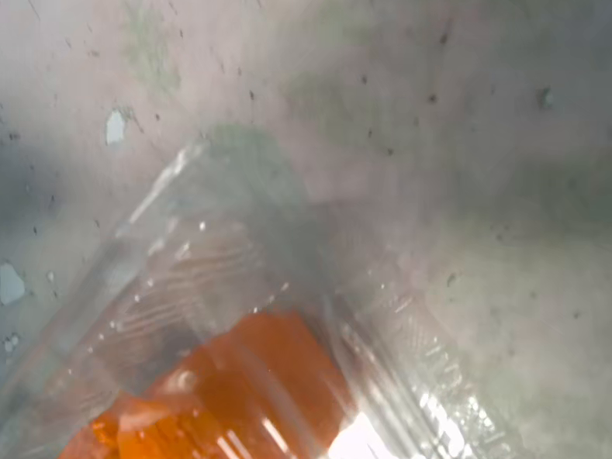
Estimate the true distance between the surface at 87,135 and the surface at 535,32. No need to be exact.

16 cm

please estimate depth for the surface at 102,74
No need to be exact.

19 cm

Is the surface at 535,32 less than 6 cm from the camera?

No

